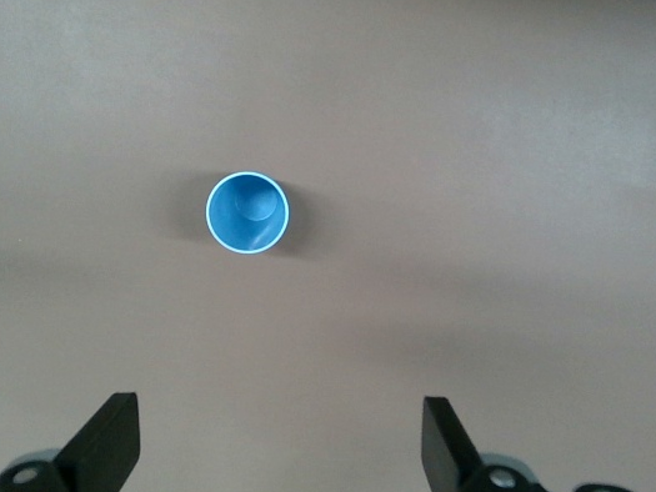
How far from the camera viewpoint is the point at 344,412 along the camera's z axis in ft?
2.046

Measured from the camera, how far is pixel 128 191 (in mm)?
549

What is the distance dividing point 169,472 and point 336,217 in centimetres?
39.6

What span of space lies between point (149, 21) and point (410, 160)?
32.8 cm

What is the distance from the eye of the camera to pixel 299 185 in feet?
1.838

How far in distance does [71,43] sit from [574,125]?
576 mm

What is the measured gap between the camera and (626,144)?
57.2 cm

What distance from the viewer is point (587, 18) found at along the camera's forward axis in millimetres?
539

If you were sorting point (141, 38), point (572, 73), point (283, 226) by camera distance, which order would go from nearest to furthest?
1. point (283, 226)
2. point (141, 38)
3. point (572, 73)

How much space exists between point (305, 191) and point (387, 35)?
0.646ft

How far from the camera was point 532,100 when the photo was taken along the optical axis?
1.821 feet

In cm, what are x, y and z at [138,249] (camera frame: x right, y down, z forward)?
(-22.4, 0.3, 56.4)

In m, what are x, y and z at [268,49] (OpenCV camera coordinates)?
(-0.067, -0.218, 0.526)

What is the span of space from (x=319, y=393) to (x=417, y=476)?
0.179 meters

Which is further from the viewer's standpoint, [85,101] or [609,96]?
[609,96]

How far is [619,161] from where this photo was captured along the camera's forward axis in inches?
22.69

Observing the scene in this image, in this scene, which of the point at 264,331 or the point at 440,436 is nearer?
the point at 440,436

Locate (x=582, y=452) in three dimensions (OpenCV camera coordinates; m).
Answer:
(0.339, 0.275, 0.655)

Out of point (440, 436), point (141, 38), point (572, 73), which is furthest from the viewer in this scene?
point (572, 73)

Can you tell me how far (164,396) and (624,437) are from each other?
604 millimetres

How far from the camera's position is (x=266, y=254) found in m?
0.575

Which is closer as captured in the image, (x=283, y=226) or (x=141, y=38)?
(x=283, y=226)

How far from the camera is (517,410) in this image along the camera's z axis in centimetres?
63.7
